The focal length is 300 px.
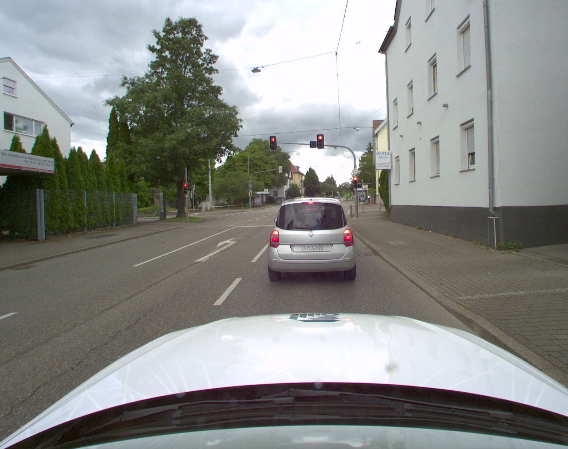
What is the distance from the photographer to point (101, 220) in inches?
688

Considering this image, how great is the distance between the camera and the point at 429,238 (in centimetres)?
959

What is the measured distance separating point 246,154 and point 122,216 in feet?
149

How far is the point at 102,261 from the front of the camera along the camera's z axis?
9312 mm

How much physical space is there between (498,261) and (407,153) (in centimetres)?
851

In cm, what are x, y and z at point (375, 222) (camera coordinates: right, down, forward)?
(524, -14, 1689)

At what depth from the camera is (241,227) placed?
17.6 m

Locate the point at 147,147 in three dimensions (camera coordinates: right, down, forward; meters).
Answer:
(-9.78, -5.54, 22.64)

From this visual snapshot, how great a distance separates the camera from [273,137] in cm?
2177

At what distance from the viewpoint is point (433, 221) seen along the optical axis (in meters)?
11.0

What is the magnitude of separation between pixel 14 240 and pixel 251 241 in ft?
33.3

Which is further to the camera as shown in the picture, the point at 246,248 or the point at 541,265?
the point at 246,248

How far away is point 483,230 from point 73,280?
9930mm

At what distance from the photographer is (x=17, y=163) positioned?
1188 cm

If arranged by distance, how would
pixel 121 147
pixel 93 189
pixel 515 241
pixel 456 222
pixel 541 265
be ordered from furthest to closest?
pixel 121 147 → pixel 93 189 → pixel 456 222 → pixel 515 241 → pixel 541 265

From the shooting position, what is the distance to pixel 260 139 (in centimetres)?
7258

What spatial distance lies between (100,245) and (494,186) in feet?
44.5

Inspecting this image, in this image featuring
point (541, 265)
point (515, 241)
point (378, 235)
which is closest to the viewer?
point (541, 265)

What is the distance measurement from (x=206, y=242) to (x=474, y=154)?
375 inches

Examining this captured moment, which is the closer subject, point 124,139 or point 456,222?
point 456,222

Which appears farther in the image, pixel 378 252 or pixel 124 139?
pixel 124 139

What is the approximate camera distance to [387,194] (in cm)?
1690

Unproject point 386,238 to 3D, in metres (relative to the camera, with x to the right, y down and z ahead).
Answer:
(3.56, 0.48, 10.25)
